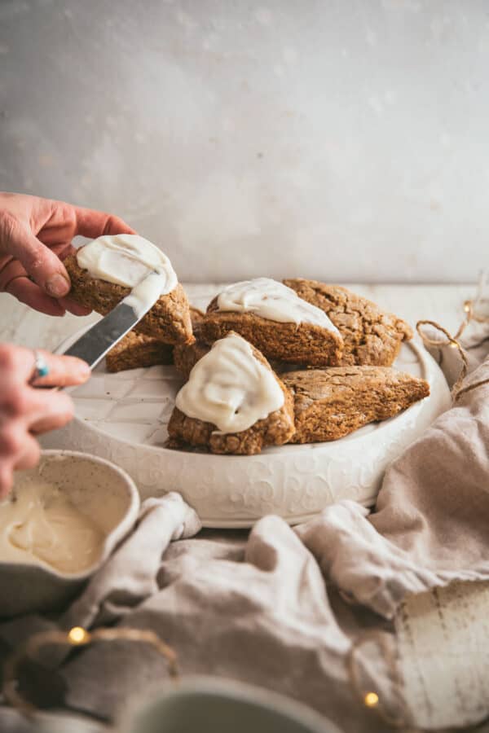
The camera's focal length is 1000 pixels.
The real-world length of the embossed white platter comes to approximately 28 cm.
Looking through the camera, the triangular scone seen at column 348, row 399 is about 76 cm away.
